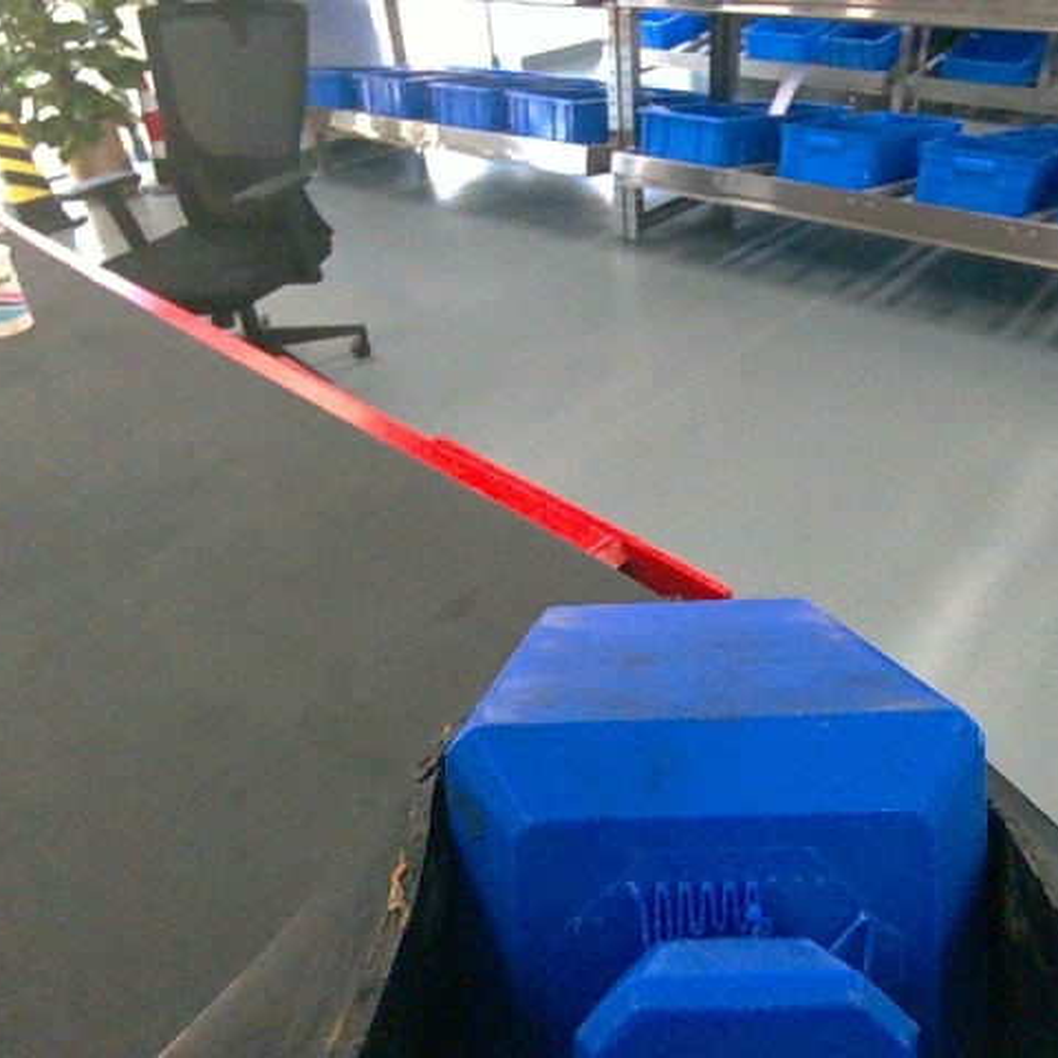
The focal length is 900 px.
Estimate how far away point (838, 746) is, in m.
0.07
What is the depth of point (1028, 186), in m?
2.40
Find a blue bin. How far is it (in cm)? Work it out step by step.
Position in the image: (719, 776)
Opposite edges: (452, 828), (986, 828)
Size in the image = 986 - 452 = 534 px
Real size ≈ 4.5 cm
Distance from the camera = focal length · real size / size in the image = 900 · 4.5 / 534 = 7.6 cm
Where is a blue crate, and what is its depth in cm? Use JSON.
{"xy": [851, 153], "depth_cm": 265.9}
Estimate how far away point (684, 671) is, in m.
0.09
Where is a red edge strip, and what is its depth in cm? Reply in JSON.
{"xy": [558, 516], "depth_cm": 69.8}
